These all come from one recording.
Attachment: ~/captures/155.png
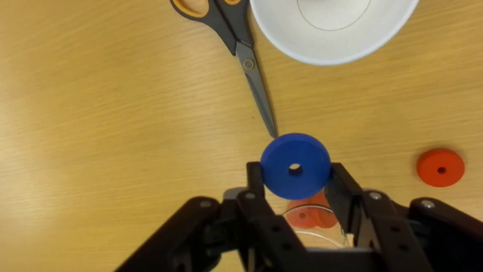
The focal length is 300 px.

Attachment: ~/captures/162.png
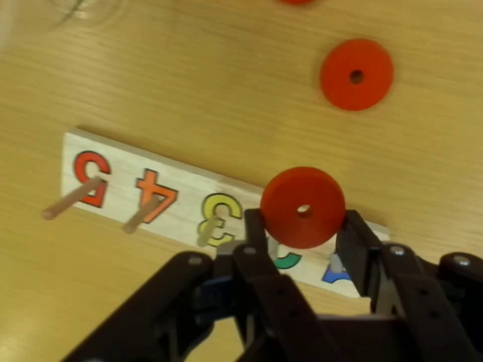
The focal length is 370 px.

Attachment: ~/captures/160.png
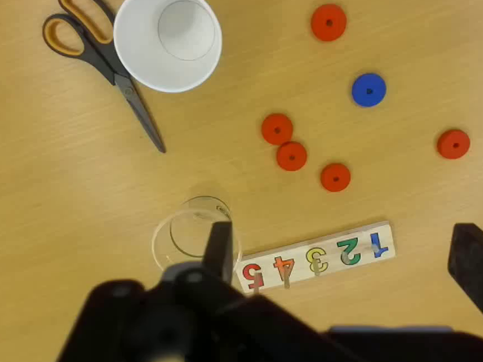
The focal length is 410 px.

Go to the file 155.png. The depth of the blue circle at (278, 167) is 15.4 centimeters.
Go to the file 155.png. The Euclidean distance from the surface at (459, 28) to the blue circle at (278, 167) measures 20.2 centimeters.
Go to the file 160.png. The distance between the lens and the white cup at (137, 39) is 38.8 centimeters.
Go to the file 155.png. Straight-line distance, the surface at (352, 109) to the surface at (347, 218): 17.3 centimeters.
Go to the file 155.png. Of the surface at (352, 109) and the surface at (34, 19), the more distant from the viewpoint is the surface at (34, 19).
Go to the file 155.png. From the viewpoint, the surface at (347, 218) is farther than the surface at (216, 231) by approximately 2.2 centimeters.
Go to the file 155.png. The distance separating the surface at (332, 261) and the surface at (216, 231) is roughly 4.4 centimeters.
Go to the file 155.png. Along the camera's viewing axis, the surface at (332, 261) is 9.1 centimeters out.
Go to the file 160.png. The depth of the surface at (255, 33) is 44.4 centimeters.
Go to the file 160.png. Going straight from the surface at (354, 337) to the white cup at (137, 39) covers 36.2 centimeters.
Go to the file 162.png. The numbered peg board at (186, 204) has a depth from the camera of 24.3 centimeters.
